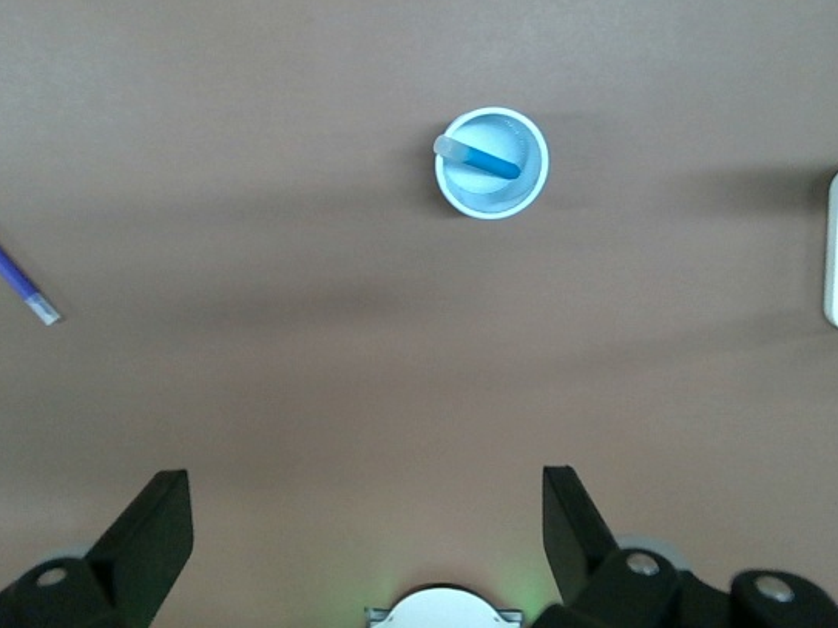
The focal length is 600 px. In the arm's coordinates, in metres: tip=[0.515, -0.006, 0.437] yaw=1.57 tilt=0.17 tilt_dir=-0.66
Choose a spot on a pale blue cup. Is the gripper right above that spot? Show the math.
Pale blue cup: at (491, 201)
Spot straight below the gripper: (436, 211)
Error right in the picture ≈ 0.052 m
Error up in the picture ≈ 0.017 m
Picture right, in the arm's axes = (cos(yaw), sin(yaw)) = (cos(1.57), sin(1.57)) = (0.001, 1.000)
Picture up, in the arm's axes = (-sin(yaw), cos(yaw)) = (-1.000, 0.001)
Move = error right × picture right + error up × picture up = 0.052 × (0.001, 1.000) + 0.017 × (-1.000, 0.001) = (-0.017, 0.052) m
New position = tip + move = (0.515, -0.006) + (-0.017, 0.052) = (0.498, 0.046) m
Distance to move = √((-0.017)² + 0.052²) = 0.055 m
Lined up (within 0.02 m)? 0.055 ≥ 0.02, so no
